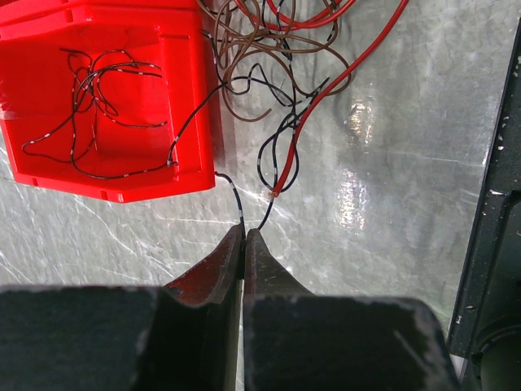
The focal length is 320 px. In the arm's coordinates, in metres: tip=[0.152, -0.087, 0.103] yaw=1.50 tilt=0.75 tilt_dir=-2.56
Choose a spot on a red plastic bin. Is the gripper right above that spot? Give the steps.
Red plastic bin: at (159, 32)
Going straight down, the gripper lands at: (318, 187)
Error right in the image ≈ -0.091 m
Error up in the image ≈ 0.100 m
Image right, in the arm's axes = (cos(yaw), sin(yaw)) = (cos(1.50), sin(1.50)) = (0.071, 0.997)
Image up, in the arm's axes = (-sin(yaw), cos(yaw)) = (-0.997, 0.071)
Move = error right × image right + error up × image up = -0.091 × (0.071, 0.997) + 0.100 × (-0.997, 0.071) = (-0.106, -0.084) m
Goal = tip + move = (0.152, -0.087) + (-0.106, -0.084) = (0.046, -0.171) m
Distance to move = √((-0.106)² + (-0.084)²) = 0.135 m
Lined up (within 0.02 m)? 0.135 ≥ 0.02, so no
